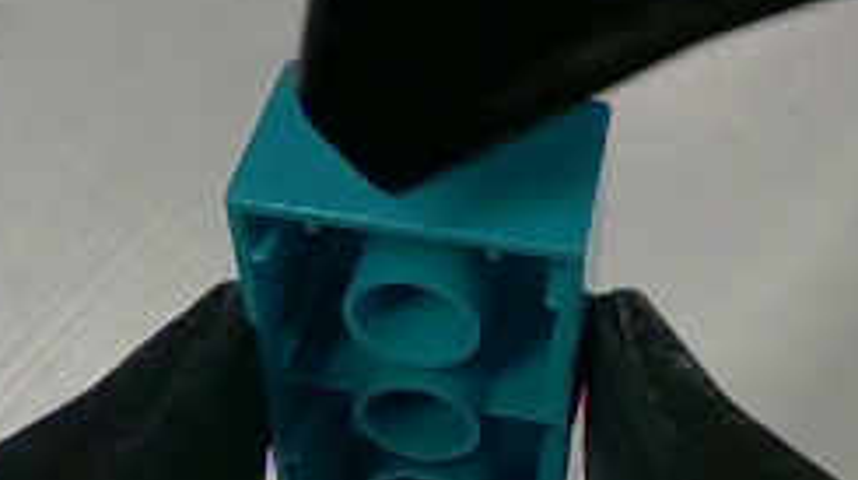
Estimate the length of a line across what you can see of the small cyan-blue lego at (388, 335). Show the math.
Physical span ~ 3.0 cm
Edge pixels: (253, 320), (577, 356)
Span in pixels = sqrt((577 - 253)**2 + (356 - 320)**2) = 326 px
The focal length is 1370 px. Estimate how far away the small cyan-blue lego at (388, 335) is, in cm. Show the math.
Depth = focal length * physical span / span in pixels = 1370 * 3.0 / 326 = 12.6 cm
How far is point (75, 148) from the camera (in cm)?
36.8
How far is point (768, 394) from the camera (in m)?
0.353
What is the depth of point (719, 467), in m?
0.094
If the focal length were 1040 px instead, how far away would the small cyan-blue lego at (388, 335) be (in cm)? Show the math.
Depth = focal length * physical span / span in pixels = 1040 * 3.0 / 326 = 9.6 cm
